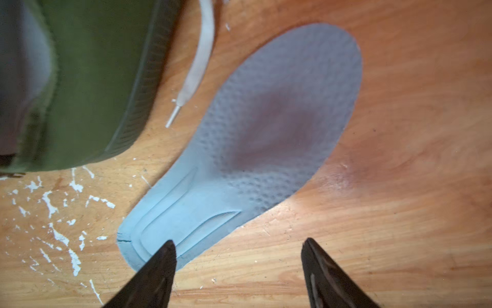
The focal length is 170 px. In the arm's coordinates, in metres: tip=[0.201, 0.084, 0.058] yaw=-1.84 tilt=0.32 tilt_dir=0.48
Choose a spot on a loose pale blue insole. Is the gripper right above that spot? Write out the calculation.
Loose pale blue insole: at (266, 120)
Where the gripper would land: (252, 208)
Gap right in the image ≈ 0.007 m
Gap up in the image ≈ 0.062 m
Image right, in the arm's axes = (cos(yaw), sin(yaw)) = (cos(-1.84), sin(-1.84)) = (-0.266, -0.964)
Image up, in the arm's axes = (-sin(yaw), cos(yaw)) = (0.964, -0.266)
Move = gap right × image right + gap up × image up = 0.007 × (-0.266, -0.964) + 0.062 × (0.964, -0.266) = (0.058, -0.023) m
Goal = tip + move = (0.201, 0.084) + (0.058, -0.023) = (0.259, 0.061) m
Distance to move = √(0.058² + (-0.023)²) = 0.062 m
Lined up (within 0.02 m)? 0.062 ≥ 0.02, so no
